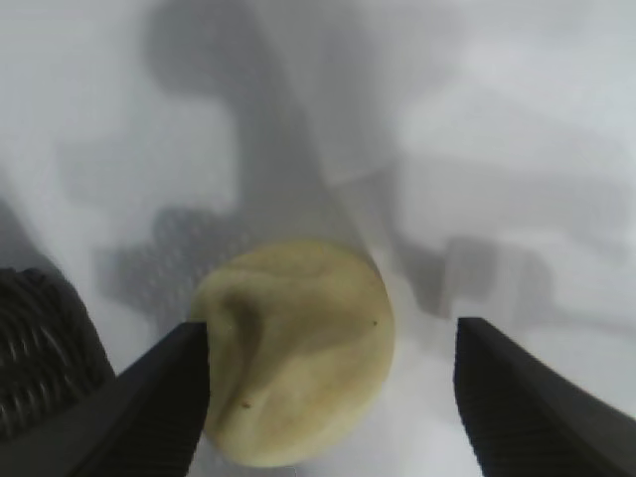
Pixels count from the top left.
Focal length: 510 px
**Locate a pastry and estimate the distance from the camera (metres).**
(x=299, y=348), 0.12 m

**Point to the basket.**
(x=40, y=378)

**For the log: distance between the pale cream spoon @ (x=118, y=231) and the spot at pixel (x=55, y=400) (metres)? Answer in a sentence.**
No pale cream spoon in view, so I can't say.

**Is the separation between the spot at pixel (x=318, y=344) and the camera under 0.09 m?**
No.

